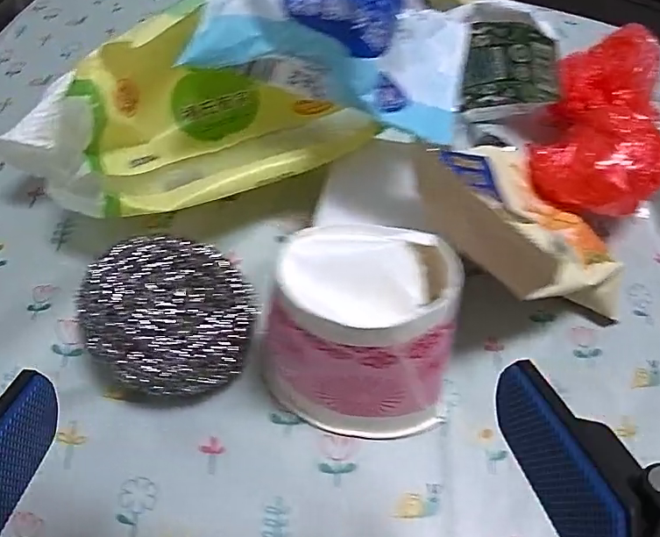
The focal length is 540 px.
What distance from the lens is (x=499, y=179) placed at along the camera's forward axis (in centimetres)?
25.3

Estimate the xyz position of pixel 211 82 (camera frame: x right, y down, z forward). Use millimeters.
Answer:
(-61, -96, 263)

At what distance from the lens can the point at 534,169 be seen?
27.0 centimetres

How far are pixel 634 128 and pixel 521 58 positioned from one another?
8.8 centimetres

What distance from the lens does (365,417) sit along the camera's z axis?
0.210m

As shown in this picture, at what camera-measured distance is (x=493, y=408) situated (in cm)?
23.3

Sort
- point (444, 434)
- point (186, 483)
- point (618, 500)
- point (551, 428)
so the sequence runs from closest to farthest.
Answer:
point (618, 500) < point (551, 428) < point (186, 483) < point (444, 434)

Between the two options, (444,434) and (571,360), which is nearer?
(444,434)

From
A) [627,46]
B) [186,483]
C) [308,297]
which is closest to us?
[308,297]

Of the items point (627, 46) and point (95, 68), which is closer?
point (95, 68)

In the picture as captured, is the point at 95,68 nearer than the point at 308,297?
No

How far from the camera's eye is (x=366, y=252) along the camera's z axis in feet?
0.588

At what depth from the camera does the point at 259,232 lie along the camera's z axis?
283 millimetres

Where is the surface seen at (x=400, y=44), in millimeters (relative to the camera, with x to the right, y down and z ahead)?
(32, -95, 217)

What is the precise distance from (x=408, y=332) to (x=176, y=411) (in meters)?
0.115

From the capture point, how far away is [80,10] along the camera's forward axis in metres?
0.426

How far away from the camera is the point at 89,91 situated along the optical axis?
0.702 feet

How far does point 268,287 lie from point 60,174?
0.375 feet

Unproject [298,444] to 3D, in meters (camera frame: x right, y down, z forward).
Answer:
(-0.012, 0.074, 0.220)

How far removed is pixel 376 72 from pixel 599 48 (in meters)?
0.190

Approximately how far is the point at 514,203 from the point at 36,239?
255 millimetres

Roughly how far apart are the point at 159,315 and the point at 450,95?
15.3cm

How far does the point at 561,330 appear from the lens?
0.258 m
